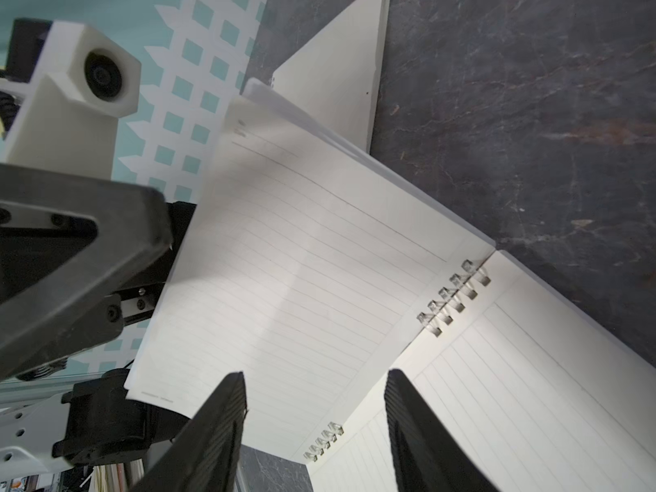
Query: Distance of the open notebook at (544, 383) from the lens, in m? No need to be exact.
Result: 0.14m
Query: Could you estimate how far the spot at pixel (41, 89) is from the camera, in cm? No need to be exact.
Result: 10cm
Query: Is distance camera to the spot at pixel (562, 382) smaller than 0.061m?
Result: Nope
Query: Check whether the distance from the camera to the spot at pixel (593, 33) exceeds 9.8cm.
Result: Yep
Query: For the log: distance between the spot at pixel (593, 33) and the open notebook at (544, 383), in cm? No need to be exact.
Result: 16cm
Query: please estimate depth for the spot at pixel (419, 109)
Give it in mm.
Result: 210mm
